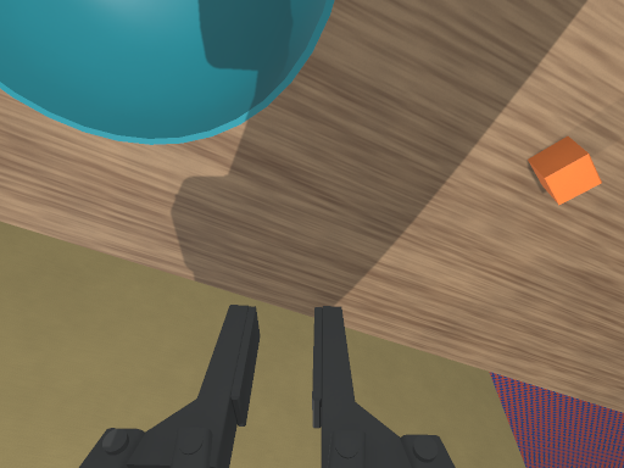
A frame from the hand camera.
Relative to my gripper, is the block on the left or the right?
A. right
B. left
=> A. right
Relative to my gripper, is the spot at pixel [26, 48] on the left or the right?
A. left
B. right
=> A. left
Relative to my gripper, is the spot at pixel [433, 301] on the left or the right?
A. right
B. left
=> A. right
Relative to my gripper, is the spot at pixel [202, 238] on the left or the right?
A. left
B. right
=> A. left
